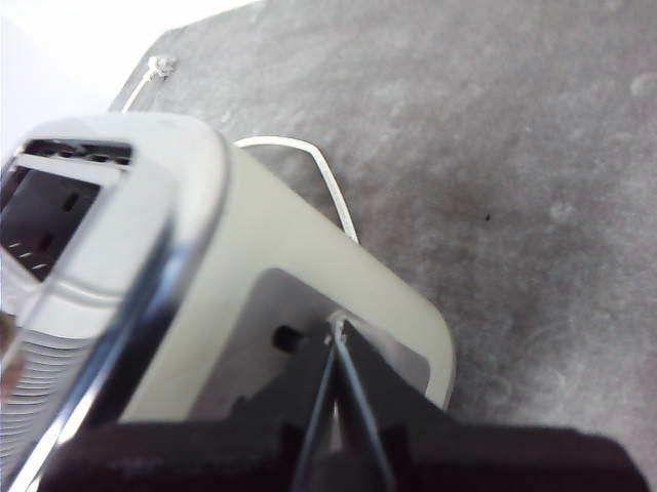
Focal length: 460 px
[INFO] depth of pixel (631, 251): 0.218 meters.
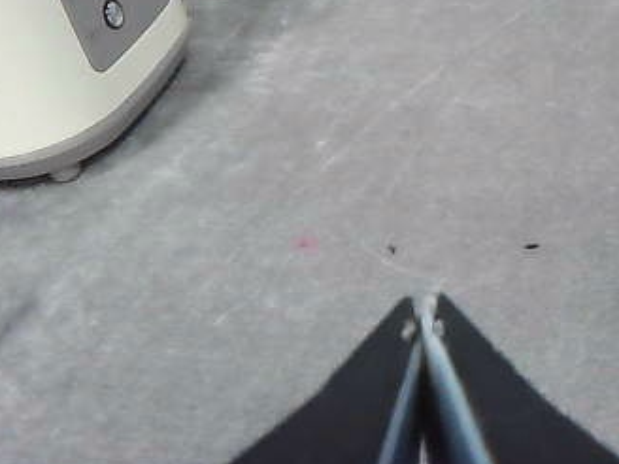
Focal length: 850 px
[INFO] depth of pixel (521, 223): 0.313 meters.
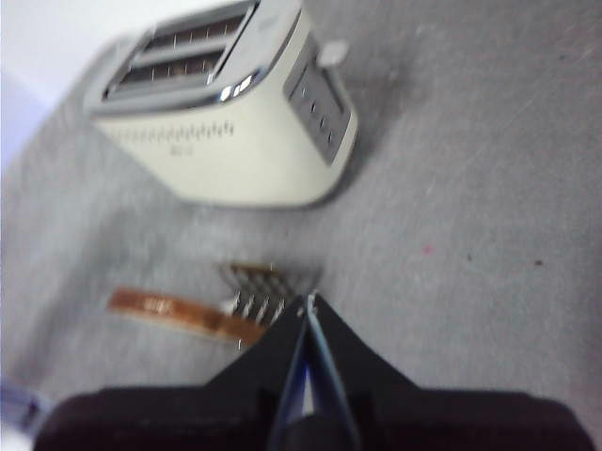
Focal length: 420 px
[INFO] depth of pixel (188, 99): 0.359 meters.
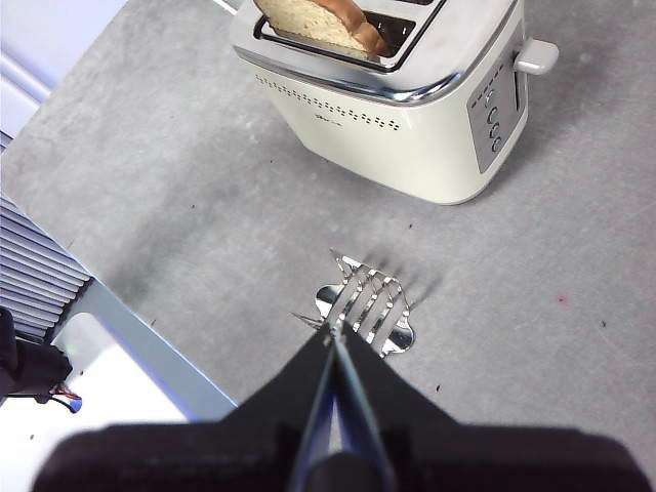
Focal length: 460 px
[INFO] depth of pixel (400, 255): 0.474 meters.
